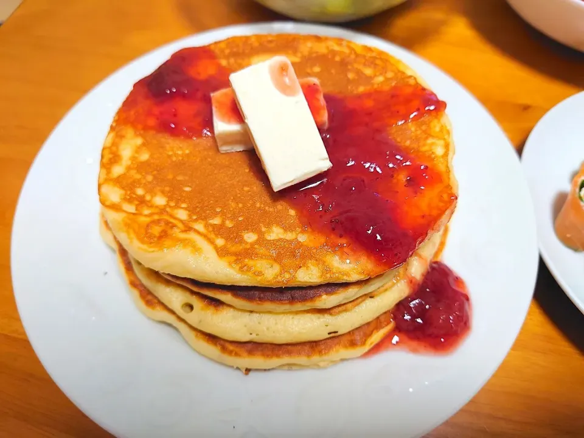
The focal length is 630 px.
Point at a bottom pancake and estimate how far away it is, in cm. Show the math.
Position in the image: (259, 350)
Endpoints: (137, 306), (364, 353)
Size in the image = sqrt((364 - 137)^2 + (353 - 306)^2) = 232 px
Physical size ≈ 9.2 cm
Distance = focal length * physical size / size in the image = 630 * 9.2 / 232 = 25.0 cm
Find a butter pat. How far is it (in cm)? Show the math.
Position in the image: (279, 122)
Endpoints: (256, 64), (302, 180)
Size in the image = sqrt((302 - 256)^2 + (180 - 64)^2) = 125 px
Physical size ≈ 4.9 cm
Distance = focal length * physical size / size in the image = 630 * 4.9 / 125 = 24.7 cm
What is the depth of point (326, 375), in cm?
24.8
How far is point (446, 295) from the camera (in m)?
0.259
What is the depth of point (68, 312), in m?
0.253
